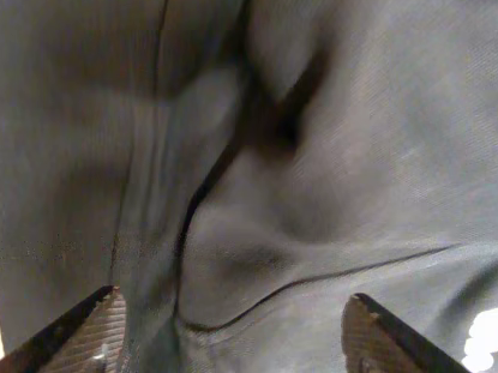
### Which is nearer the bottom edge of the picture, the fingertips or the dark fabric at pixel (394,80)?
the fingertips

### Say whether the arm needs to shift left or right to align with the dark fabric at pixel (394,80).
right

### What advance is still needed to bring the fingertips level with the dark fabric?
2.4in

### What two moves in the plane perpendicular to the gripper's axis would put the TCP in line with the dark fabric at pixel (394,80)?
right by 2.1in, up by 1.6in

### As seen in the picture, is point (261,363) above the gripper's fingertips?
no

